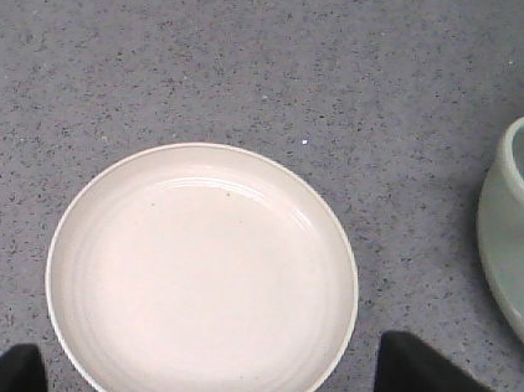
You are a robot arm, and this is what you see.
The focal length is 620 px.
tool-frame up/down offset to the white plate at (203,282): Down by 0.111 m.
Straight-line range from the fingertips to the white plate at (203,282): 0.281 m.
